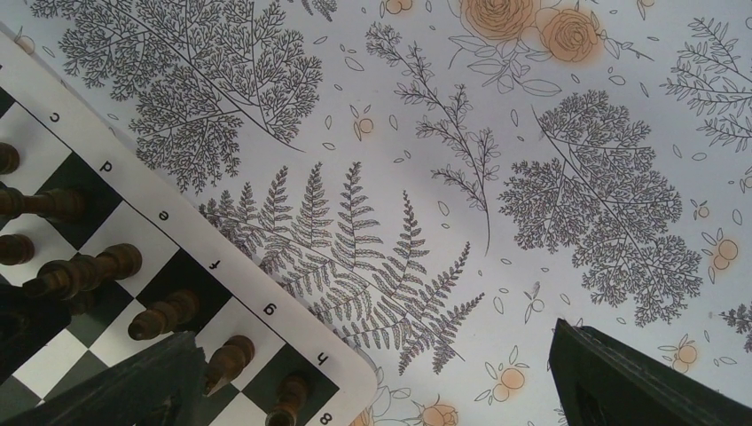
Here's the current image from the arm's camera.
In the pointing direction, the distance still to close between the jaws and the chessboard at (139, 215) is 0.10 m.
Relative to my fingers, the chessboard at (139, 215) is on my left.
